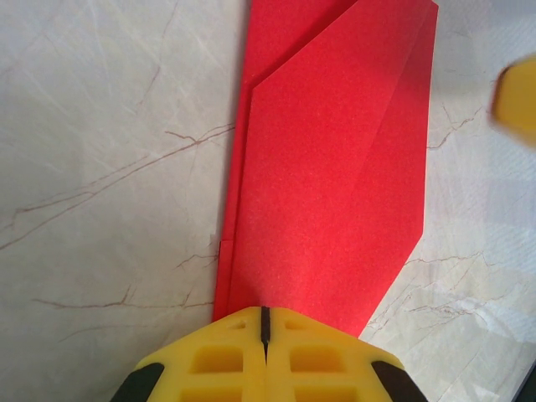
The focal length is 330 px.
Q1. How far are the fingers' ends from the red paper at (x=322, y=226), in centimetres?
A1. 3.4 cm.

